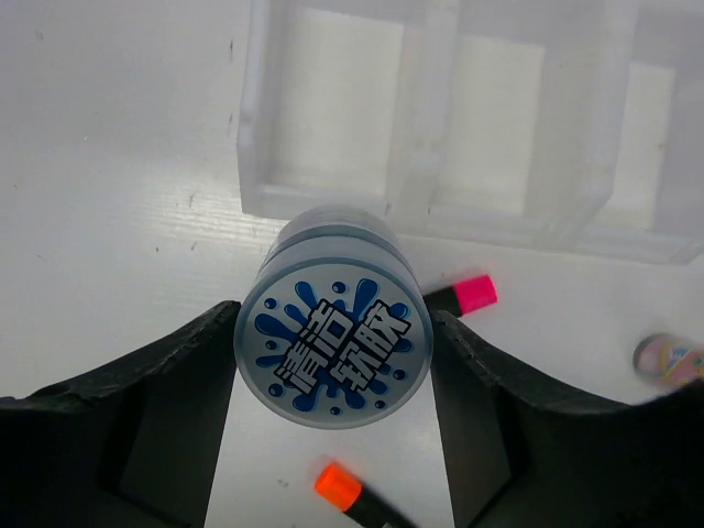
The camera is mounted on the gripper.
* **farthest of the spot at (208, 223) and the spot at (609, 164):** the spot at (208, 223)
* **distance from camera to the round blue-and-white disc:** 13 centimeters
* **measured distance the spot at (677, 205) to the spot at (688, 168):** 3 centimeters
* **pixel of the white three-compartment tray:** (440, 121)
